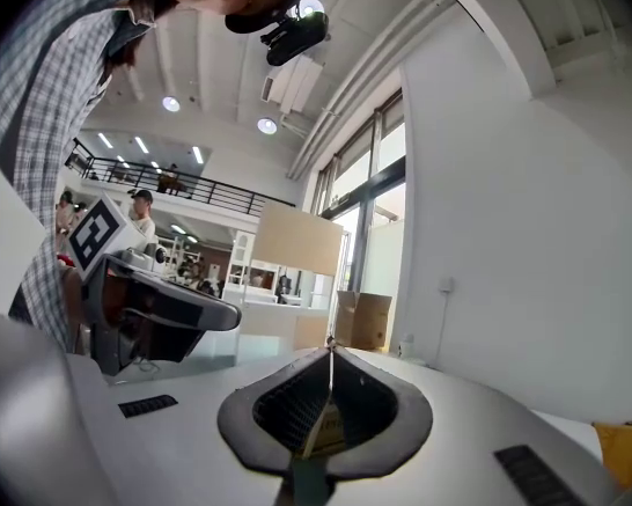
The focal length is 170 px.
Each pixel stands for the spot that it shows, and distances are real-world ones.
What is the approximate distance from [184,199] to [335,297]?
4667 millimetres

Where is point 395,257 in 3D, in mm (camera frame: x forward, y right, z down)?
(1735, 842, 44)

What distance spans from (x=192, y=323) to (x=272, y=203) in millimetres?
1789

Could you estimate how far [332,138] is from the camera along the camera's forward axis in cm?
379.1

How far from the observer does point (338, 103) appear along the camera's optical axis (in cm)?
310.6

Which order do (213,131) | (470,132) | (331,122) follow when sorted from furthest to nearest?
(213,131) > (331,122) > (470,132)

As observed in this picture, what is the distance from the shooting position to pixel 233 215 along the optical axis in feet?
14.87

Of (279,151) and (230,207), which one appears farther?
(279,151)

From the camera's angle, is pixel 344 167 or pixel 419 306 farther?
pixel 344 167

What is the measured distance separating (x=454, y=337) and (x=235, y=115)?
7.45m

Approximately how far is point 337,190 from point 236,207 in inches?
118.27

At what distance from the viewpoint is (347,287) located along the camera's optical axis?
2.22 metres

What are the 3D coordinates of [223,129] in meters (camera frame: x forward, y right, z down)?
(4.705, -3.021, -4.018)

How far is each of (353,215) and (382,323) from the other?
2033mm

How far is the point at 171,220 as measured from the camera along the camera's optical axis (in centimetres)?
470.8

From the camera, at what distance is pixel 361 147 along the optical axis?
3231mm

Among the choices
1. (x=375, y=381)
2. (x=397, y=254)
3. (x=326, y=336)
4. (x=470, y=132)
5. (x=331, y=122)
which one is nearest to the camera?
(x=375, y=381)

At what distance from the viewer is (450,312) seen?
803mm

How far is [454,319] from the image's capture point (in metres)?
0.77

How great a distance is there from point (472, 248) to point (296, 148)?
5.98 m

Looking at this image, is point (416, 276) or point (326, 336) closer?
point (416, 276)

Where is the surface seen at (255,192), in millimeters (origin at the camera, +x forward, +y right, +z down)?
(5040, -1846, -1825)

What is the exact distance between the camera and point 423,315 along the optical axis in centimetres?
96.5
